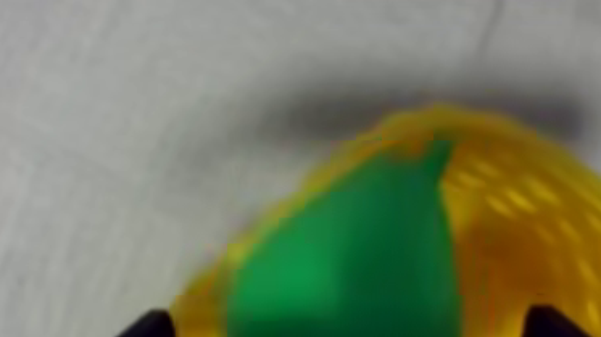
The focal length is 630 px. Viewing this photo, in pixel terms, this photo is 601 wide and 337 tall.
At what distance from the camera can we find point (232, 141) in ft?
0.95

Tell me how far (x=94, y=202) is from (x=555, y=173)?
20.6cm

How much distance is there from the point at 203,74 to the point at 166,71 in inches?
0.72

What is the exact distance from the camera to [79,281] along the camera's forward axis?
0.28m

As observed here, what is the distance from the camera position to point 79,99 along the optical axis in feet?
0.96

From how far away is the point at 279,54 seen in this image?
0.29 meters

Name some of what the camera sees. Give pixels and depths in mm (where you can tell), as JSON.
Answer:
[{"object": "pear", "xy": [347, 303]}, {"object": "basket", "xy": [588, 286], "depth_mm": 232}]

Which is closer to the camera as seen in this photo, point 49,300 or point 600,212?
point 600,212

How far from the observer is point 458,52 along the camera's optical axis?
29.5 cm

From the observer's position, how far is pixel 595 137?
29.1cm

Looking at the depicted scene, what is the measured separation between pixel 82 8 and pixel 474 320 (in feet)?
0.80

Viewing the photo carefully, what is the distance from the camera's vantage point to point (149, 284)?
0.28 metres

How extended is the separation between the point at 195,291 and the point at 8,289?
0.321 feet

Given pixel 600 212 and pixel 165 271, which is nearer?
pixel 600 212

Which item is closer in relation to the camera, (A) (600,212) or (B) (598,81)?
(A) (600,212)

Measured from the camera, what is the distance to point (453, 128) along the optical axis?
7.34 inches

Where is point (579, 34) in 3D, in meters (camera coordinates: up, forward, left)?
(0.071, 0.297, -0.143)

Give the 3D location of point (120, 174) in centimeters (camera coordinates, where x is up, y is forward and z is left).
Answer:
(-0.3, 28.9, 8.6)
